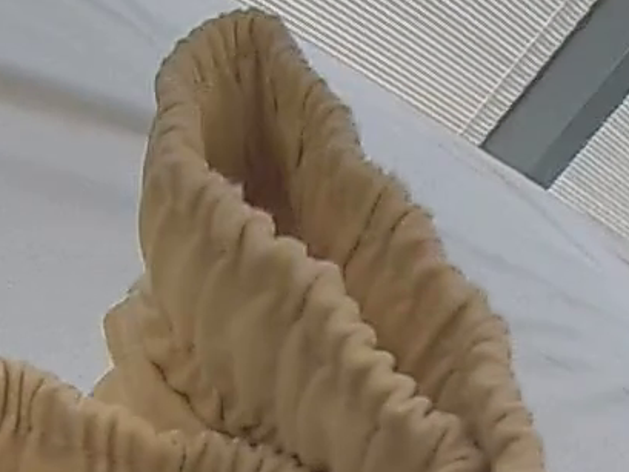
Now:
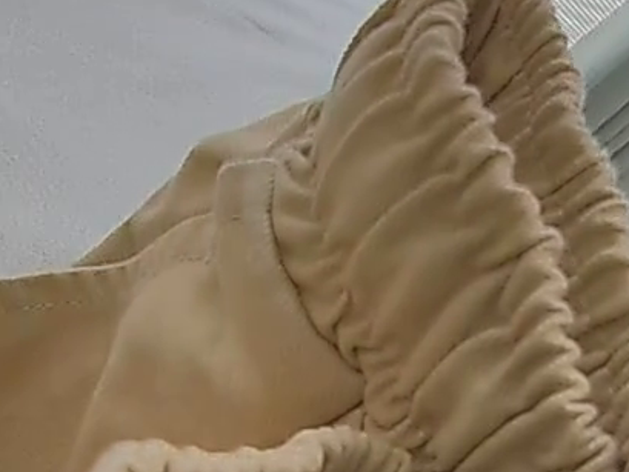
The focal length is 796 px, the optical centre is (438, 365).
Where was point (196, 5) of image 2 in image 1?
[522, 350]
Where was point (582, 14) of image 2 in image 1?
out of view
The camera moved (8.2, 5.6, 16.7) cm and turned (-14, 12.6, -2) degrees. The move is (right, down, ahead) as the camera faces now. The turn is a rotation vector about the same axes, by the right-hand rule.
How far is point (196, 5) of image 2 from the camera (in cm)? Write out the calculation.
Match in image 1: (522, 350)
Lens distortion: too large to triangulate
Estimated depth: about 46.7 cm
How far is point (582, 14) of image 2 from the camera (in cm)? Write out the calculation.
Match in image 1: out of view, so can't triangulate
Estimated depth: about 161.9 cm
